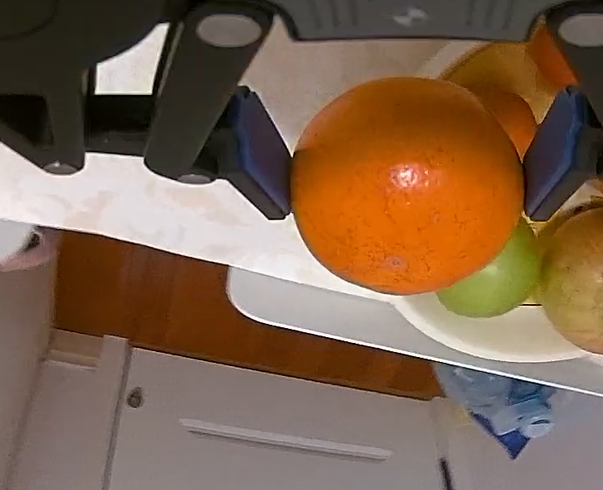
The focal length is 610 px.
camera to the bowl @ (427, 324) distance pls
291 millimeters
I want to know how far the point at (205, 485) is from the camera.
1135 millimeters
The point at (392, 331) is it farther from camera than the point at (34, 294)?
No
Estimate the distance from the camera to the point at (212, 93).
78 millimeters
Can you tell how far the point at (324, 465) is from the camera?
1259 millimeters
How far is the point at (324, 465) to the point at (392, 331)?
1046 millimeters
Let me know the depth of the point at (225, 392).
1347 millimeters
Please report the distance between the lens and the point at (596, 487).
920 millimeters
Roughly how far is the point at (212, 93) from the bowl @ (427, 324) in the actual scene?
232 millimeters
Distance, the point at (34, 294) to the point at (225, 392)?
493 millimeters
